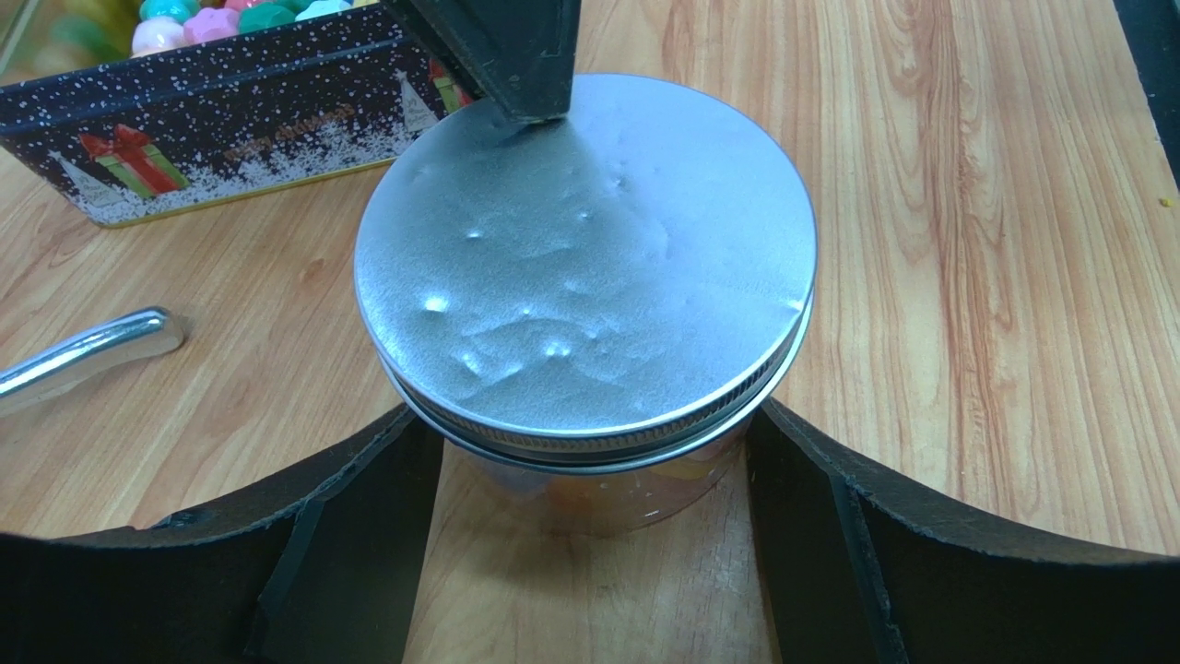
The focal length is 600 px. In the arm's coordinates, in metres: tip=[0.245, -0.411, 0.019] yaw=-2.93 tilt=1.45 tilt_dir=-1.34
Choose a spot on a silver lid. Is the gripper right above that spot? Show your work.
Silver lid: at (587, 245)
Spot straight below the gripper: (595, 414)
Gap right in the image: about 0.007 m
Gap up in the image: about 0.004 m
Image right, in the arm's axes = (cos(yaw), sin(yaw)) = (cos(-2.93), sin(-2.93)) = (-0.978, -0.210)
Image up, in the arm's axes = (-sin(yaw), cos(yaw)) = (0.210, -0.978)
Move = gap right * image right + gap up * image up = 0.007 * (-0.978, -0.210) + 0.004 * (0.210, -0.978) = (-0.006, -0.005) m
New position = tip + move = (0.245, -0.411) + (-0.006, -0.005) = (0.239, -0.416) m
Distance to move = sqrt((-0.006)^2 + (-0.005)^2) = 0.008 m
Lined up (within 0.02 m)? 0.008 < 0.02, so yes
